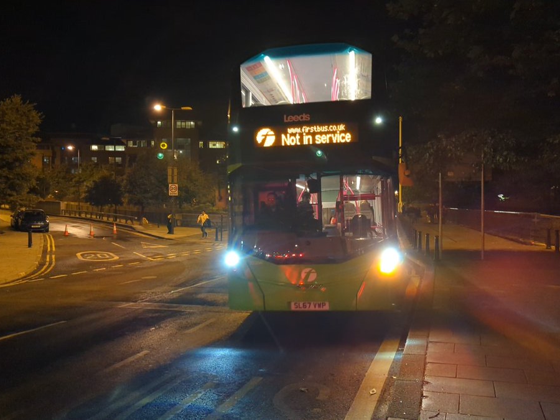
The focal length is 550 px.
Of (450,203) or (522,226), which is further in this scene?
(450,203)

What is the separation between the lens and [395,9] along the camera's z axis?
10359 mm

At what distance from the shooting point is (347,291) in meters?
8.44

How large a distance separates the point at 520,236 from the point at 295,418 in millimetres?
25264

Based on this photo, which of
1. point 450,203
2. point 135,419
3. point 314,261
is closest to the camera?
point 135,419

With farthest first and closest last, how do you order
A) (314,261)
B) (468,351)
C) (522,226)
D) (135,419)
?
(522,226), (314,261), (468,351), (135,419)

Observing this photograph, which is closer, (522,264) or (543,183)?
(522,264)

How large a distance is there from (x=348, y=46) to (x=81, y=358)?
630 cm

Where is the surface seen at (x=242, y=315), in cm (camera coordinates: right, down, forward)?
(-70, 198, 1031)

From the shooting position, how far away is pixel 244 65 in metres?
9.32

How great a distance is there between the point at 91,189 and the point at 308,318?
56.3 meters

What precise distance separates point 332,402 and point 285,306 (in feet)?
10.1

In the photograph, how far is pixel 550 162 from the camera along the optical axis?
14.0 meters

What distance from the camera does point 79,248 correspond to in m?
26.4

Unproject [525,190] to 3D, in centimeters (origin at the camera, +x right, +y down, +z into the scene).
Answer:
(1482, -116, 3303)

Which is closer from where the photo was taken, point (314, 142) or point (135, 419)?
point (135, 419)

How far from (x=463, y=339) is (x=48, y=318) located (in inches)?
288

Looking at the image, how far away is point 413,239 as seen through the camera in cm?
2488

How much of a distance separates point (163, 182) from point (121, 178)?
431 inches

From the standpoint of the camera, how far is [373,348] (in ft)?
25.7

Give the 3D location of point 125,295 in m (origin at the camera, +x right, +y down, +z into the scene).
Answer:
(-3.63, 2.00, 12.83)

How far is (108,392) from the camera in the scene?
232 inches

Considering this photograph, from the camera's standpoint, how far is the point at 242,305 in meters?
8.70
